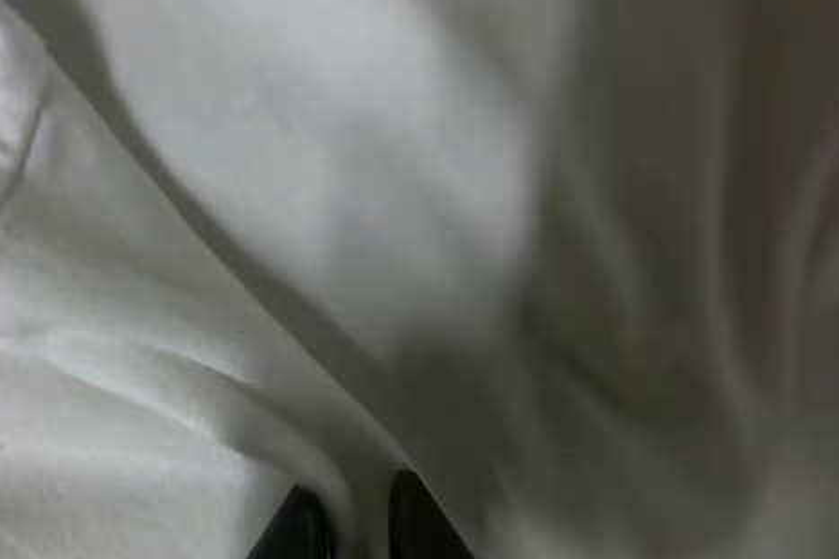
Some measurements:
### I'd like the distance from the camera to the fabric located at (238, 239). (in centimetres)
9.8 centimeters

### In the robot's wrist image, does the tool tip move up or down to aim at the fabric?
Up

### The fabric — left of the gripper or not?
Yep

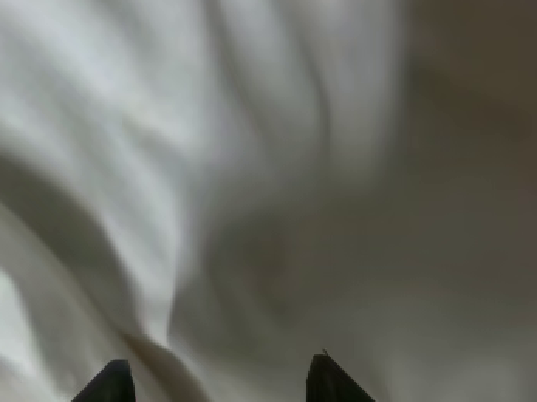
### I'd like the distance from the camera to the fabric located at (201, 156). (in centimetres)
11.8 centimeters

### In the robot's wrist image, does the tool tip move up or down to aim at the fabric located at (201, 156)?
Up

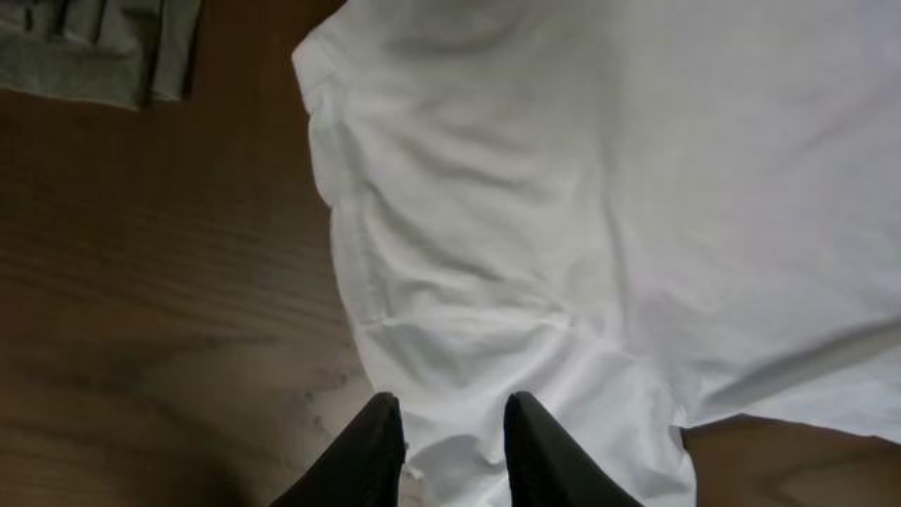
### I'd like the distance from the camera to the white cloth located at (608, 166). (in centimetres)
24.0 centimeters

